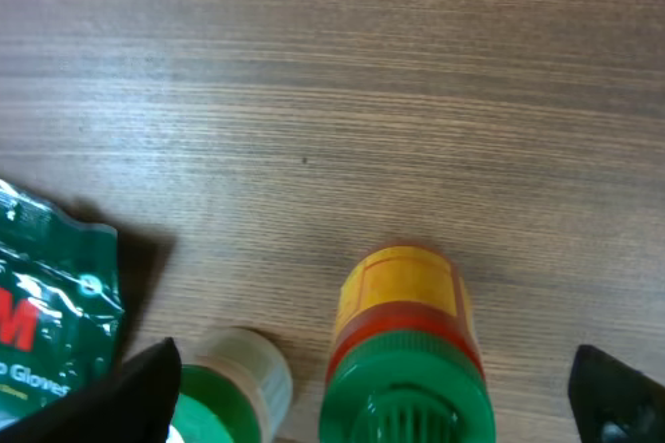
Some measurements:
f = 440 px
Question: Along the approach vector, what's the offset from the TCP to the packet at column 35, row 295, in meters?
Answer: Approx. 0.129 m.

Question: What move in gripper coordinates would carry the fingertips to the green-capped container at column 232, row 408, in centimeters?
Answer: Left 6.0 cm, then down 8.1 cm, then forward 5.6 cm.

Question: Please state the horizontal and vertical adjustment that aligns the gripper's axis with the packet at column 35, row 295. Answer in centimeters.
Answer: Left 19.5 cm, then down 7.7 cm.

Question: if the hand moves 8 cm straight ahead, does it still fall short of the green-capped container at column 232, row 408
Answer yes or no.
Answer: No.

